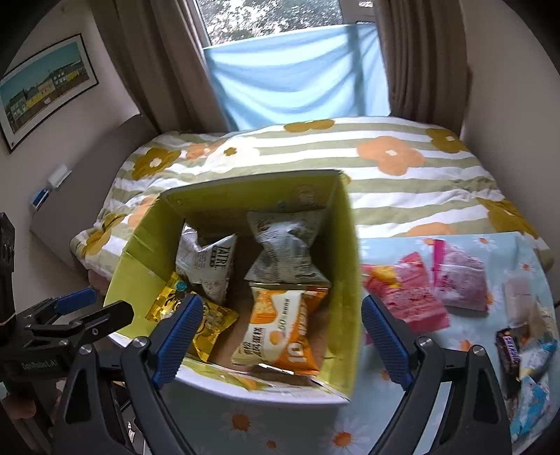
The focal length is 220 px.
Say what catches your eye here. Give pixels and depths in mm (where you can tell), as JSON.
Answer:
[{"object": "orange-and-white bag", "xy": [280, 333]}, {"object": "purple pack", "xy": [459, 280], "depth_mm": 192}, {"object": "striped floral quilt", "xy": [385, 154], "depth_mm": 652}, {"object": "chocolate bar", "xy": [508, 350]}, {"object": "gold bag", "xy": [168, 301]}]

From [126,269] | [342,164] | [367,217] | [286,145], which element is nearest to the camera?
[126,269]

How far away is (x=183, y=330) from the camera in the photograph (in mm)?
83

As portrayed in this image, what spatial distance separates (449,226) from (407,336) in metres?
0.48

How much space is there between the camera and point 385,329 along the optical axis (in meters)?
0.08

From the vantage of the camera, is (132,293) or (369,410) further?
(132,293)

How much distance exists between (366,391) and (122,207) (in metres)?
0.98

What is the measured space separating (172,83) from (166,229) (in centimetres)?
116.5

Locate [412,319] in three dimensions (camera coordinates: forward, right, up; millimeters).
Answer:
(172, 130, -80)

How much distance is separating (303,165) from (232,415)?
2.310ft

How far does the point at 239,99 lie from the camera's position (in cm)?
104.2

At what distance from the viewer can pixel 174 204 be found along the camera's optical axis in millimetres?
297

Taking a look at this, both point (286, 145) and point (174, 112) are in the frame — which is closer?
point (286, 145)

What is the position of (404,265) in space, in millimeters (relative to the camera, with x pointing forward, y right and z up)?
(202, 133, -29)

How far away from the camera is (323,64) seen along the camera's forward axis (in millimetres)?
838

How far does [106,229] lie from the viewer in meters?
0.65

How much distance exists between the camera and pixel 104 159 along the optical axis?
772 mm

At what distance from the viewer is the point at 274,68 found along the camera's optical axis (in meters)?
0.89
